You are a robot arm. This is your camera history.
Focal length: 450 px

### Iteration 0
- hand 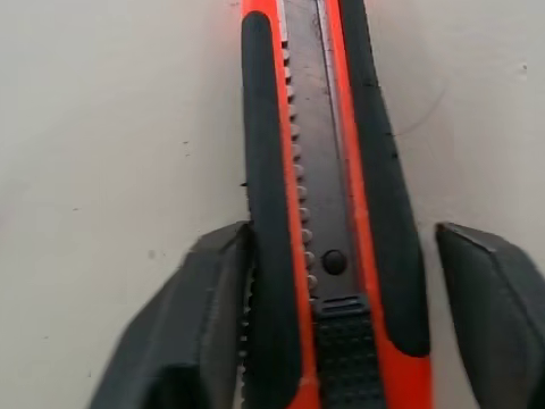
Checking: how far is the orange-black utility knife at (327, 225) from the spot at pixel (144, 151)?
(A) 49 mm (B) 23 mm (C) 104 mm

A

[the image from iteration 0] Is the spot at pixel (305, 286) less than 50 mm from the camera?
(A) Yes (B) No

B

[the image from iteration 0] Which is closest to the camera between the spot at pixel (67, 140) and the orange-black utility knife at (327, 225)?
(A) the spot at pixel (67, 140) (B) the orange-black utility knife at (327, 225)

B


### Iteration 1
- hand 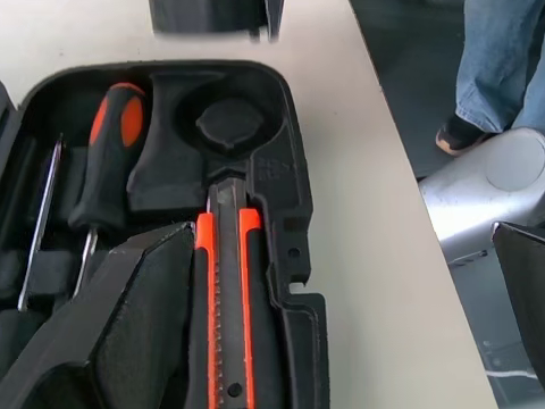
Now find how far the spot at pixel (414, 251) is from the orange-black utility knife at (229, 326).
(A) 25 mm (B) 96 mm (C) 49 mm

B

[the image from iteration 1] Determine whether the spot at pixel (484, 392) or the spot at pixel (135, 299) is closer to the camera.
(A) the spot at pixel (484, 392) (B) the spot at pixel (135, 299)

B

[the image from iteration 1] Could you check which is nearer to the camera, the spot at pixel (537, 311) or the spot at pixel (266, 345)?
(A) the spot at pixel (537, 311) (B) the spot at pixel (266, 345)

A

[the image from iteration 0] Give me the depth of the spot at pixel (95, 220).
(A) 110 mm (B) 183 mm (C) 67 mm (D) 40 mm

A

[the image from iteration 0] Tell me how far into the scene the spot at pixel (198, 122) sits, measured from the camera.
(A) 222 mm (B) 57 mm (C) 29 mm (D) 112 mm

D

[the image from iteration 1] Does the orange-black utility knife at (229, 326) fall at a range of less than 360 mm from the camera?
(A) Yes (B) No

A

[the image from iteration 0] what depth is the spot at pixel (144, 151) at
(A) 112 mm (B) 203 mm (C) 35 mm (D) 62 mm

A

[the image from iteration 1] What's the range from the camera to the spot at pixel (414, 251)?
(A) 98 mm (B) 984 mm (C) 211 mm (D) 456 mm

C

